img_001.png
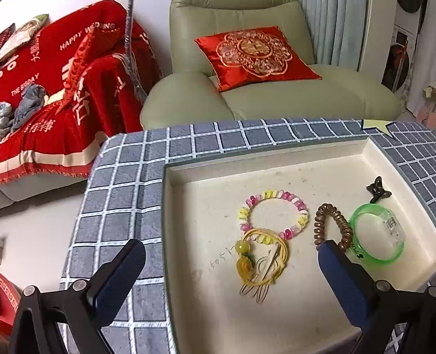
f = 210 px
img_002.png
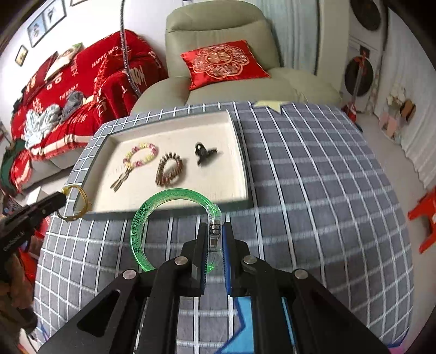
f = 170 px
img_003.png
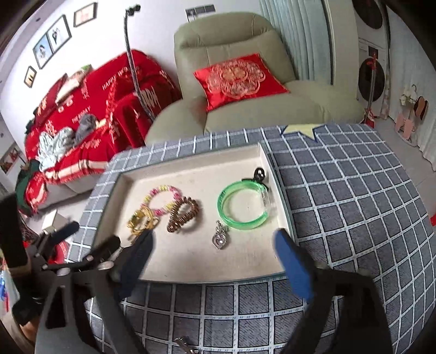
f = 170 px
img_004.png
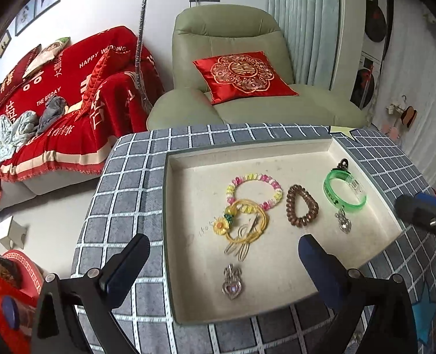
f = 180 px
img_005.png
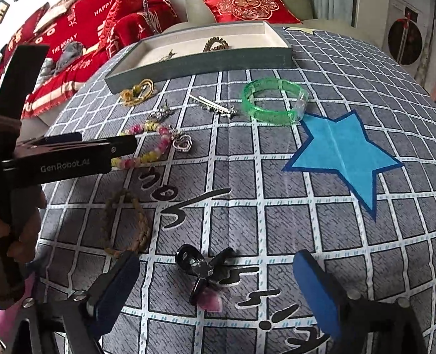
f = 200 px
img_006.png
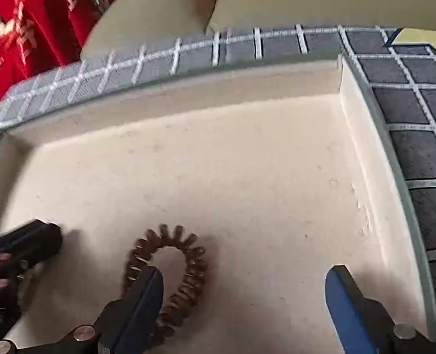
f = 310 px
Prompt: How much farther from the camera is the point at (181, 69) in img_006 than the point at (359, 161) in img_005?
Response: 4 in

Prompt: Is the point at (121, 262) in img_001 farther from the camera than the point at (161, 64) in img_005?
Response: no

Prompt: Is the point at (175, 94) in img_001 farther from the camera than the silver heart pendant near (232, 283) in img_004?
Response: yes

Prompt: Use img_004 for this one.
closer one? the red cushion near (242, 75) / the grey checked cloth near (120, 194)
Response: the grey checked cloth

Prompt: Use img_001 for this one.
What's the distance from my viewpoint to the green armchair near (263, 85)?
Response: ~26 in

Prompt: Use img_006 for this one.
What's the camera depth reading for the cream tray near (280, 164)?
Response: ~7 in

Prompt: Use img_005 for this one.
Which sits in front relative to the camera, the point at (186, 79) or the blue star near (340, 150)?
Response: the blue star near (340, 150)

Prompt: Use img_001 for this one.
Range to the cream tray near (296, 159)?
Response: ~10 in

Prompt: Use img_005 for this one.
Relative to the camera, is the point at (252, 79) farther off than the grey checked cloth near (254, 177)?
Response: yes

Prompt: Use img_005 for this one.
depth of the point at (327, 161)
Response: ~6 in

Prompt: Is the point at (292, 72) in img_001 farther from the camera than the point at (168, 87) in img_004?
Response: no

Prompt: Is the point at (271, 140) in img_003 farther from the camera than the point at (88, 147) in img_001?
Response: no

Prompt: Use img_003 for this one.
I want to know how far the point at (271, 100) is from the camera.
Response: ~25 in

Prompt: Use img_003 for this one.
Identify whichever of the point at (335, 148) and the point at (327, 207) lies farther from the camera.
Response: the point at (335, 148)

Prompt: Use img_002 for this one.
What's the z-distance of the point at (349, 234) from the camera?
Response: ~7 in

